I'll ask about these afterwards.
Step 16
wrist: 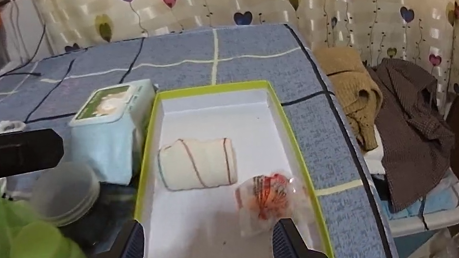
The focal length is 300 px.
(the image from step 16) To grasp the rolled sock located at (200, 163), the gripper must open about 4.8 cm.
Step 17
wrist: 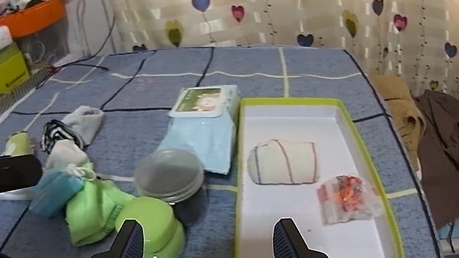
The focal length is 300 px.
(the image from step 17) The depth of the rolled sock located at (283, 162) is 30.9 cm.
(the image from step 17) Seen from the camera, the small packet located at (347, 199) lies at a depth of 26.8 cm.
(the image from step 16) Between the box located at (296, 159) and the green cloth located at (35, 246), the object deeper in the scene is the box.
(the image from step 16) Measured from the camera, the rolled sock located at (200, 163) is 27.2 cm away.
